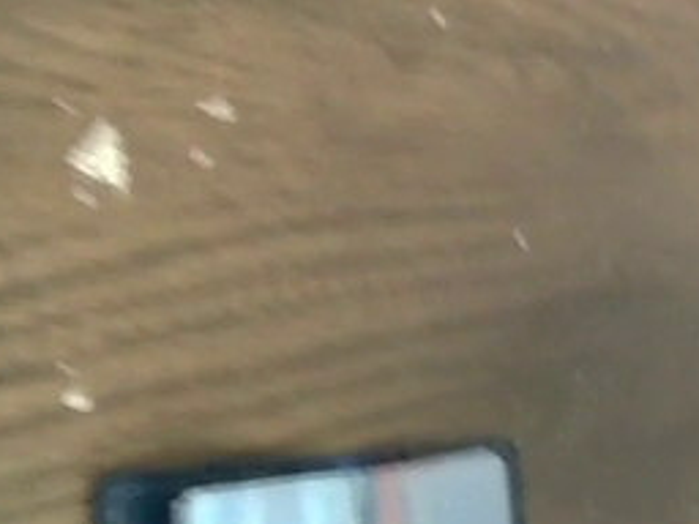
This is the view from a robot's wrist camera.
### Between point x=697, y=189 and point x=514, y=75, which is nearer the lens?
point x=514, y=75

### Looking at this photo, would you say point x=173, y=146 is nearer to the camera than point x=667, y=372?
yes

### What's the camera's distance to point x=154, y=413?
0.263 metres

### How much distance separates the camera from point x=476, y=165?
0.380 metres

### Less than 0.11 metres between the lens and point x=99, y=132?
no

